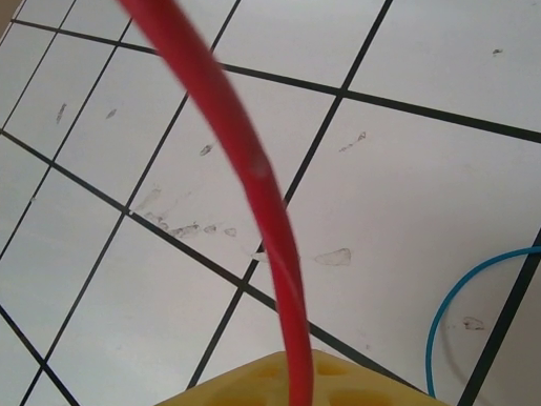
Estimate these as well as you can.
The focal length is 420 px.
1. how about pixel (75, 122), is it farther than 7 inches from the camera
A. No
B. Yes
B
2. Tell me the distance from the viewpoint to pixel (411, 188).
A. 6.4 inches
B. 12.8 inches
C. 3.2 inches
A
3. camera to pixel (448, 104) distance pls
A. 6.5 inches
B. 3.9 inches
A
